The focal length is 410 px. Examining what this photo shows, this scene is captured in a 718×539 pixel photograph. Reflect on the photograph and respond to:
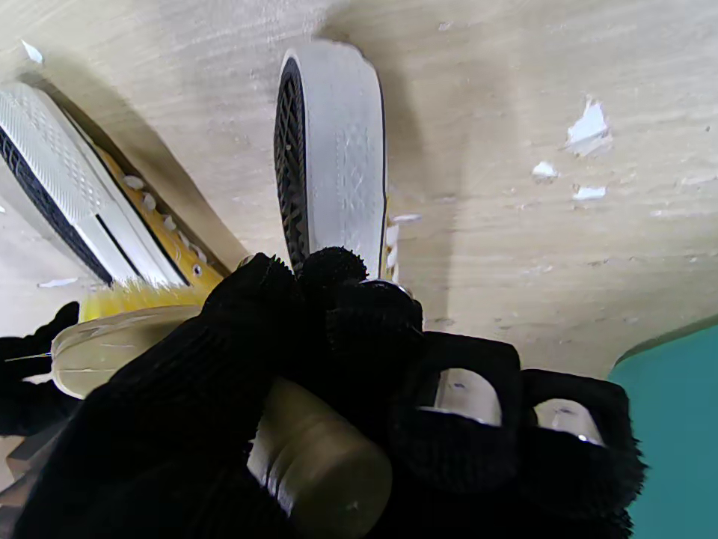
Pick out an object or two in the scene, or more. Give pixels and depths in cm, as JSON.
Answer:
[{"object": "pale wooden handle", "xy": [313, 457], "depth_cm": 6.8}]

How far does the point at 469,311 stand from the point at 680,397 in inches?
4.62

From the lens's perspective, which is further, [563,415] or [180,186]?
[180,186]

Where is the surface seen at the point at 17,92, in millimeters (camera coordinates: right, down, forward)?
(-180, -93, 209)

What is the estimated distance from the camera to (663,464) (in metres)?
0.202

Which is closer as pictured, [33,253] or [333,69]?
[333,69]

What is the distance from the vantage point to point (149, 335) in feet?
0.384

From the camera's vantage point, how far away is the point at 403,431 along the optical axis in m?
0.068

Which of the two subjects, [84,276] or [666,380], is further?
[84,276]

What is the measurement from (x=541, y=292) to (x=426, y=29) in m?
0.157

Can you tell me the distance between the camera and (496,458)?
65 mm

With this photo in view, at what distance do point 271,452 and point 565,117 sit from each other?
174mm

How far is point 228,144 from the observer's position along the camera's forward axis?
0.231 m

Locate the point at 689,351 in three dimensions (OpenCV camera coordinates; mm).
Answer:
(178, 44, 226)

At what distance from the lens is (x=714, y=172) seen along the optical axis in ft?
0.577

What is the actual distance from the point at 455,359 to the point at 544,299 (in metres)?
0.196

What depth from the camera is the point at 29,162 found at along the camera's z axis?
0.680 ft

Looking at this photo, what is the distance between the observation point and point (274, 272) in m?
0.093
